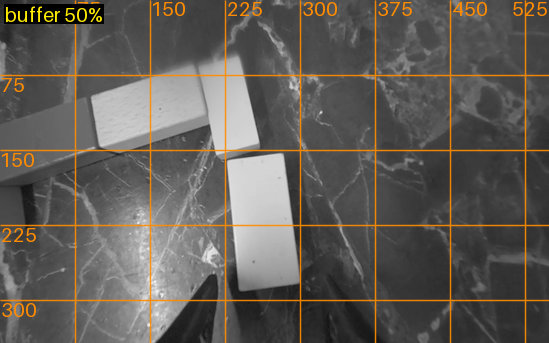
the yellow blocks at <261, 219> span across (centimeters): 3
